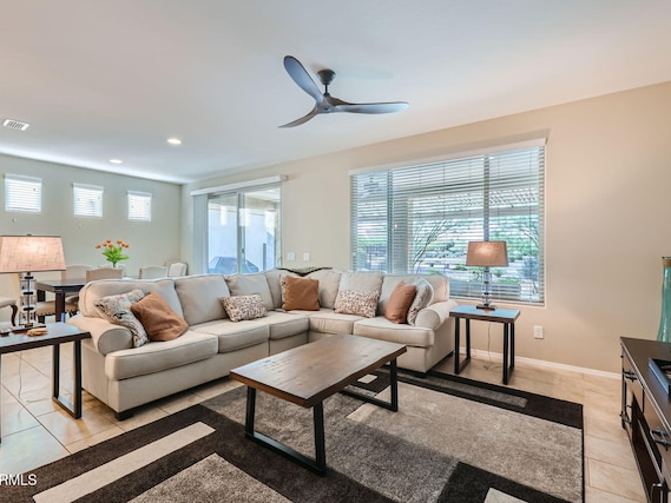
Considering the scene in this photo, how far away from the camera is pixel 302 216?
538 centimetres

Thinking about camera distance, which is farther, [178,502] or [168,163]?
[168,163]

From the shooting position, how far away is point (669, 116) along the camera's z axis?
297 cm

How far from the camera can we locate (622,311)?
10.5 ft

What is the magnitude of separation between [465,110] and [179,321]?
11.3ft

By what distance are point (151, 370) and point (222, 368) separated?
0.64m

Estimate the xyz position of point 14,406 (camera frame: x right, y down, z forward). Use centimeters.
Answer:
(-239, 116, 250)

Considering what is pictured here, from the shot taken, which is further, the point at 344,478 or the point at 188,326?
the point at 188,326

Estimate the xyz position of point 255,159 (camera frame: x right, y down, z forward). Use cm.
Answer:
(-130, -149, 553)

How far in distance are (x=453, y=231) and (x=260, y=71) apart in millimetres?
2705

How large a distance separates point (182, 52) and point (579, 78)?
3.16 meters

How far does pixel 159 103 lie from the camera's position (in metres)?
3.30

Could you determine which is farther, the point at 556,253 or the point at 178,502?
the point at 556,253

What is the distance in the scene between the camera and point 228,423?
2.33 m

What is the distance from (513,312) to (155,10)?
11.9ft

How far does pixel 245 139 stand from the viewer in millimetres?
4489

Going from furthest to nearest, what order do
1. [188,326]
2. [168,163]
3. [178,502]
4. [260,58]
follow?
1. [168,163]
2. [188,326]
3. [260,58]
4. [178,502]

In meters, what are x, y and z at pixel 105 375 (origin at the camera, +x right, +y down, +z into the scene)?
(-1.67, 0.90, 2.46)

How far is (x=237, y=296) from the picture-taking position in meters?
3.78

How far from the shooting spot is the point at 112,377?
7.65 ft

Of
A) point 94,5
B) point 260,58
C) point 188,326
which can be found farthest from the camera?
point 188,326

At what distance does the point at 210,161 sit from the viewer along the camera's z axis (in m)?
5.62

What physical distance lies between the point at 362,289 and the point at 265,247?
2.61m
